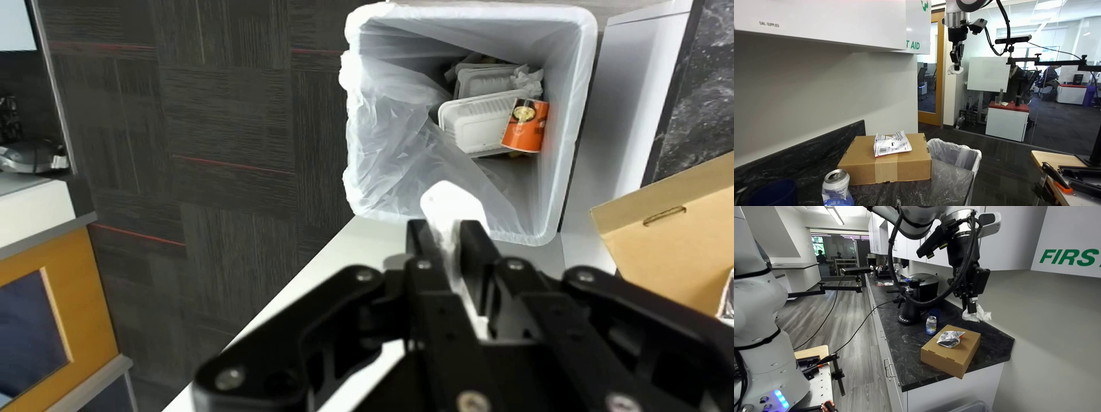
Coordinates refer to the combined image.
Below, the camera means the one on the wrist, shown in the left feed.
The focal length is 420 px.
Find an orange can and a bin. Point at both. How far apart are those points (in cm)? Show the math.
Orange can: pixel (524, 126), depth ≈ 94.5 cm
Bin: pixel (584, 85), depth ≈ 61.7 cm
Difference across the image ≈ 3.3 cm
Depth difference = 94.5 − 61.7 = 32.8 cm
Distance = √(difference across the image² + depth difference²) = √(3.3² + 32.8²) = 33.0 cm
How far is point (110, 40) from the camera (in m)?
1.862
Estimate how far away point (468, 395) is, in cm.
7.1
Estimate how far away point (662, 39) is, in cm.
60.1
